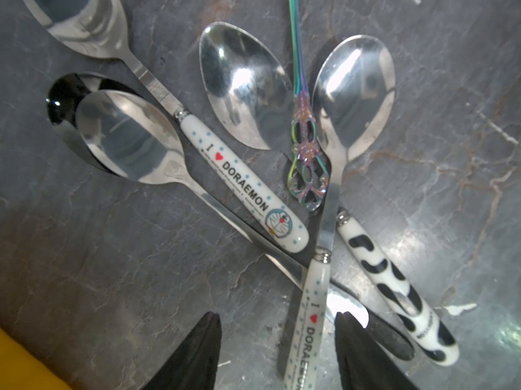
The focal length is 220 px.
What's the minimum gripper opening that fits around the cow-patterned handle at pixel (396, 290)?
0.6in.
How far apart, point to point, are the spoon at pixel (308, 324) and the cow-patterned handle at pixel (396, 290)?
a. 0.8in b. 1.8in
b.
